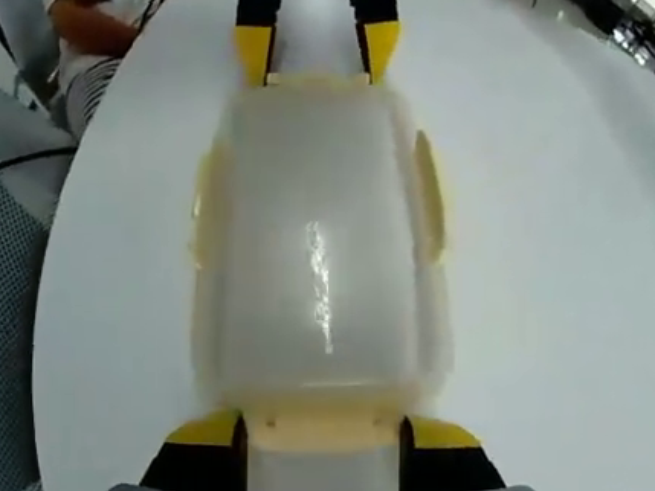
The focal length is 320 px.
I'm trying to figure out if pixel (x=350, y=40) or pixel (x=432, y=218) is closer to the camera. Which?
pixel (x=432, y=218)

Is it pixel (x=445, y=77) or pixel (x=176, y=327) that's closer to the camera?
pixel (x=176, y=327)

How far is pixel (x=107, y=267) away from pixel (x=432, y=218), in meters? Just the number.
0.176

